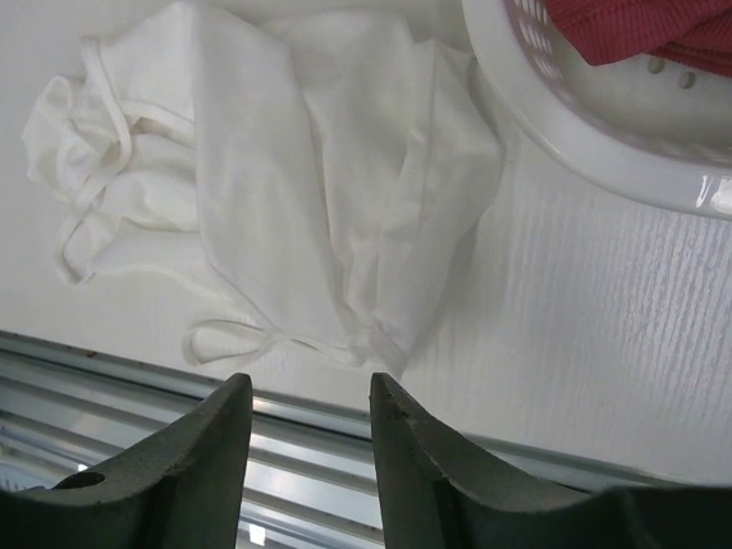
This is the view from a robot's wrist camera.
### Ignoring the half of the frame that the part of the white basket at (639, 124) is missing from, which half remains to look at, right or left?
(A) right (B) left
A

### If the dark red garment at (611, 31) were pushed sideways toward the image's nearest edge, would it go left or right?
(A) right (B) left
A

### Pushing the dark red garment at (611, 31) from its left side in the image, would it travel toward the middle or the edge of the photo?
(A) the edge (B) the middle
A

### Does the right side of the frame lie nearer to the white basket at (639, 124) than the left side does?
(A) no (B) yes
B

